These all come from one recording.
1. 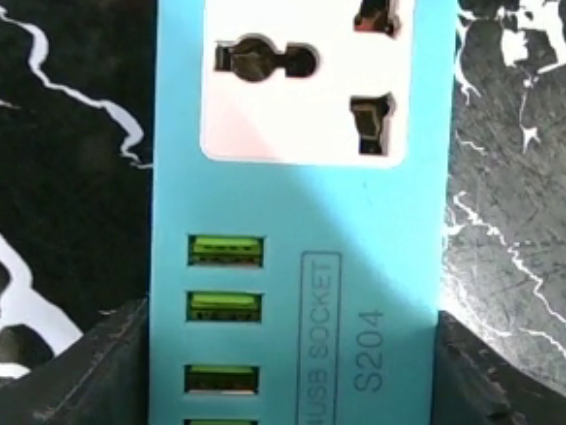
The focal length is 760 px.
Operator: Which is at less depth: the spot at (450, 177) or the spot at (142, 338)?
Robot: Pretty sure it's the spot at (142, 338).
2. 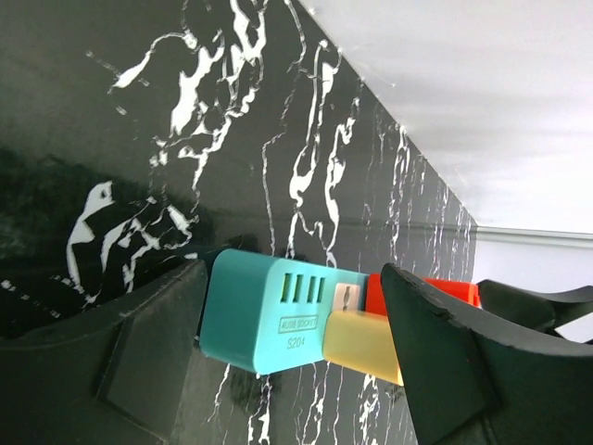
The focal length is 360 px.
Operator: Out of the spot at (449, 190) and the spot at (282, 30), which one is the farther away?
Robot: The spot at (449, 190) is the more distant one.
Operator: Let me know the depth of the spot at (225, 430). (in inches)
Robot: Looks like 6.9in.
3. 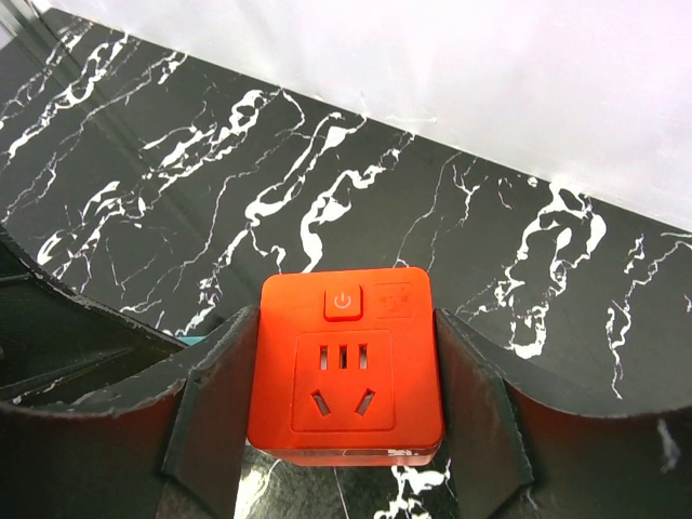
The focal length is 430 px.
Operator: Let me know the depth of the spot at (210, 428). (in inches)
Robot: About 3.7in.
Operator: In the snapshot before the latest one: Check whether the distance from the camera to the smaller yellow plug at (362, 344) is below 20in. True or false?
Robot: true
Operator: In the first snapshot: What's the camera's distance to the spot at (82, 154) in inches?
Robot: 6.0in, roughly.
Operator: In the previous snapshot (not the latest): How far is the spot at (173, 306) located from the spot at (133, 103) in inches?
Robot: About 2.8in.
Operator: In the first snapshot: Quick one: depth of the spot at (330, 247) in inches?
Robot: Roughly 4.9in from the viewpoint.
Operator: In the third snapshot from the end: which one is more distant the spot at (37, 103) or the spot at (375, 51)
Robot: the spot at (37, 103)
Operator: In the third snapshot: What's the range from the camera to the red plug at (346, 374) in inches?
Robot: It's about 5.1in away.
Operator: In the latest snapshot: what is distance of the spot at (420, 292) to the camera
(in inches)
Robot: 5.6in, roughly.
